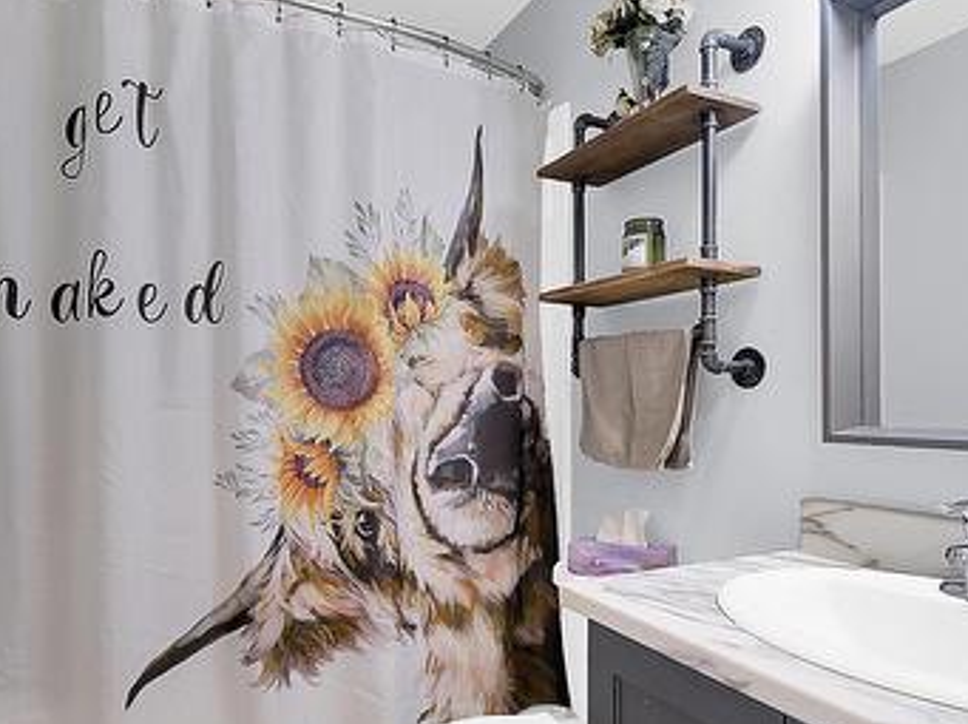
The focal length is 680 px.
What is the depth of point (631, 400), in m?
1.492
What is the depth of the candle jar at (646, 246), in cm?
148.9
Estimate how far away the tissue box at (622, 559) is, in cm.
154.4
